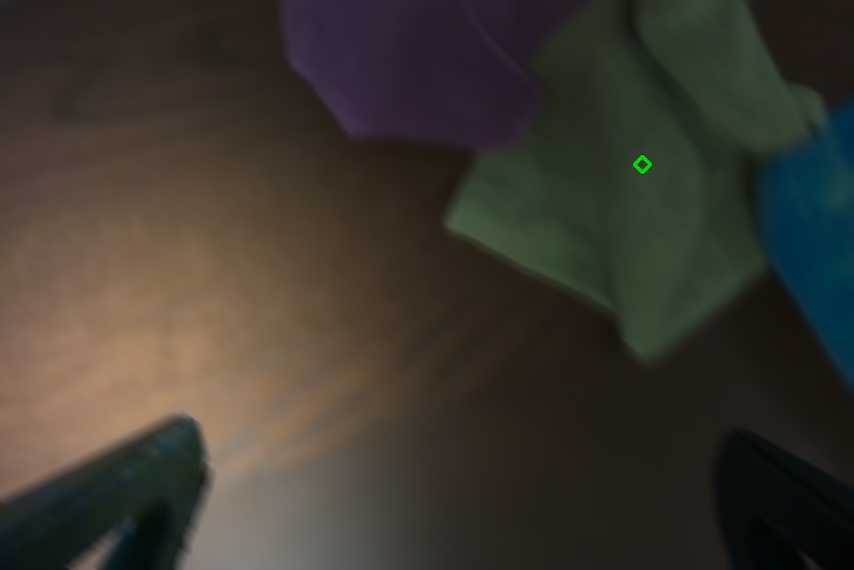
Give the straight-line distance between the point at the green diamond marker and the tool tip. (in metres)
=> 0.259
